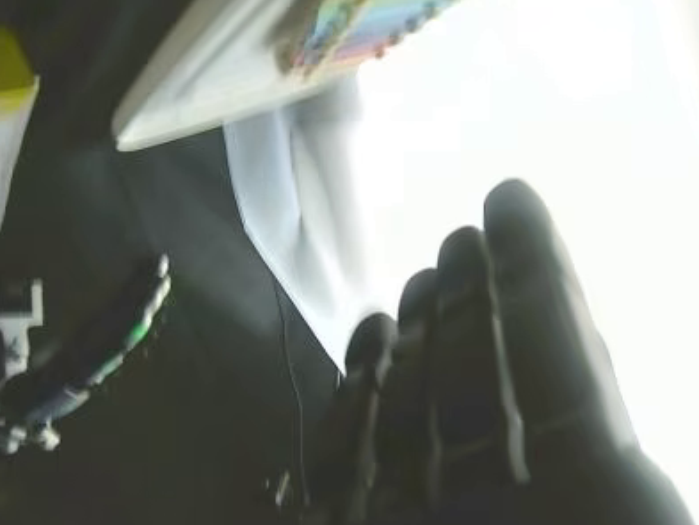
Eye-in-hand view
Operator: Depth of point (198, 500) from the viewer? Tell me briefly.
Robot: From the viewpoint of this photo, point (198, 500) is 29.0 inches away.
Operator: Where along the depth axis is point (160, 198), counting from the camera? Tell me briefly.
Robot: Along the camera's viewing axis, point (160, 198) is 30.8 inches out.
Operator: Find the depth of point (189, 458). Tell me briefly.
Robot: Point (189, 458) lies at roughly 29.3 inches from the camera.
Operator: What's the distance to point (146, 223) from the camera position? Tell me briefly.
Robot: Relative to the camera, point (146, 223) sits at a depth of 30.6 inches.
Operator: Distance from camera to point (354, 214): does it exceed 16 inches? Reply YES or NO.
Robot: YES.
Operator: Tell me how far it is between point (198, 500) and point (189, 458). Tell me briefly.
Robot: Taking depth into account, point (198, 500) and point (189, 458) are 2.4 inches apart.
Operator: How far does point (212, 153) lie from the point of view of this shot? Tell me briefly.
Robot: The estimated depth of point (212, 153) from the camera is 30.6 inches.
